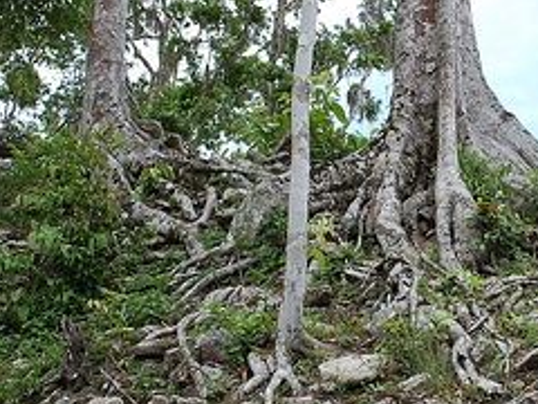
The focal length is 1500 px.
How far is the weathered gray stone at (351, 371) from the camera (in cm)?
638.7
